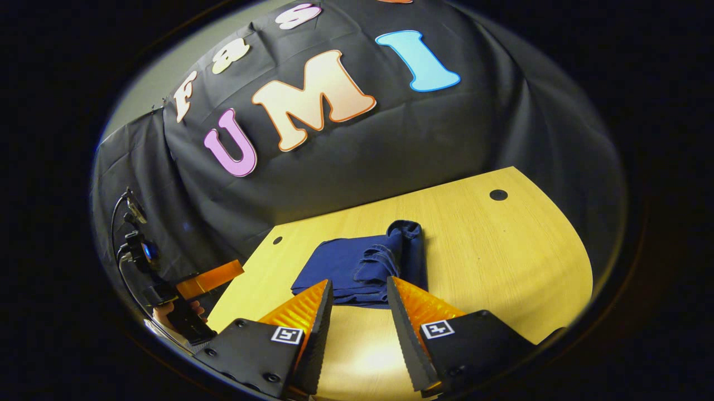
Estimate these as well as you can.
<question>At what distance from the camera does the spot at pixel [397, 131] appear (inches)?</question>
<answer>Somewhere near 19.6 in.</answer>
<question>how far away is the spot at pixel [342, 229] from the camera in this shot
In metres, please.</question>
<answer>Roughly 0.610 m.</answer>
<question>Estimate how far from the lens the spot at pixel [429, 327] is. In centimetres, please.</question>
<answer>6.3 cm or so.</answer>
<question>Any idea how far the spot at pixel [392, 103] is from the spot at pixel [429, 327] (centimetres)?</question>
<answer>Just about 56.8 cm.</answer>
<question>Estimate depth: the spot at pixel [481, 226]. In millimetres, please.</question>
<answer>I'd say 356 mm.</answer>
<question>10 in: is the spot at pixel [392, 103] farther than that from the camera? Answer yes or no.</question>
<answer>yes</answer>
